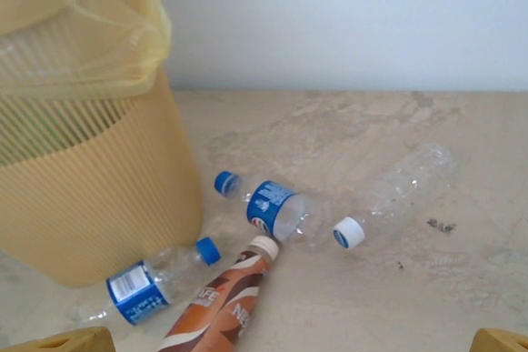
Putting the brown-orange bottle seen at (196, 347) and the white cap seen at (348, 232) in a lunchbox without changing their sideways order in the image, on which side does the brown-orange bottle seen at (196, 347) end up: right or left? left
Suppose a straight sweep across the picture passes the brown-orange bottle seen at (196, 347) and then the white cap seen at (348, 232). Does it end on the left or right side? right
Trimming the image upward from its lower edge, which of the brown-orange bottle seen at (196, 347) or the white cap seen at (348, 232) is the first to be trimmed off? the brown-orange bottle
